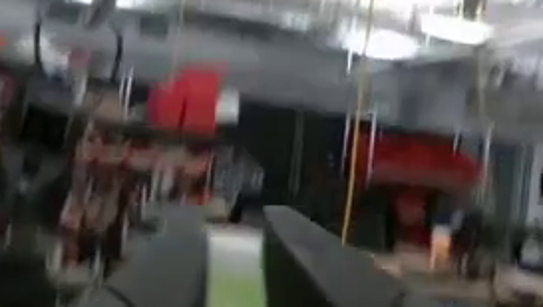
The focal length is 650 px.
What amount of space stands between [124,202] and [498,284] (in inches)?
64.42

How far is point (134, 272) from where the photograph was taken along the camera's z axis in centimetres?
7.7

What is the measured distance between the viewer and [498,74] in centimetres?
550.6

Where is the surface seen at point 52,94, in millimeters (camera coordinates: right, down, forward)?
(-209, -56, 589)

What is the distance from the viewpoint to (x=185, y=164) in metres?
2.35

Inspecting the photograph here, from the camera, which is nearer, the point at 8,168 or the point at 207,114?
the point at 8,168

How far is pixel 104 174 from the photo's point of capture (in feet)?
7.43

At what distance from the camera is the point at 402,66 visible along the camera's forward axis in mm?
5308

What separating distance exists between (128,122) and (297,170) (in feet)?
9.25

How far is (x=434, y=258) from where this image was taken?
311.4 cm

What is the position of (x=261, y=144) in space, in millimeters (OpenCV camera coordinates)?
(-97, -72, 4961)

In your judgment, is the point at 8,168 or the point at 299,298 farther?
the point at 8,168

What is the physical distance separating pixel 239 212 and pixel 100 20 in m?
2.79

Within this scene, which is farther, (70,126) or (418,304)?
(70,126)

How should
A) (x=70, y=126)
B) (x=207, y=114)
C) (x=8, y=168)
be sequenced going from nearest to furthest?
(x=8, y=168) → (x=70, y=126) → (x=207, y=114)

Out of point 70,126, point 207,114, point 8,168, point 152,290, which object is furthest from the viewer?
point 207,114

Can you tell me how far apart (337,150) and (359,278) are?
503.7cm

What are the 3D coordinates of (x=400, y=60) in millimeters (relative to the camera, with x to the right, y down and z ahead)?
(999, -743, 5306)

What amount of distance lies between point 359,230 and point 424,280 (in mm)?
667

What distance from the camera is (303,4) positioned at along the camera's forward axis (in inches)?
195.49

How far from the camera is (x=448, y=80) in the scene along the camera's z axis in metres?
5.39

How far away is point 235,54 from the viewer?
16.158ft

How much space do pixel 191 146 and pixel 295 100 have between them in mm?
2728
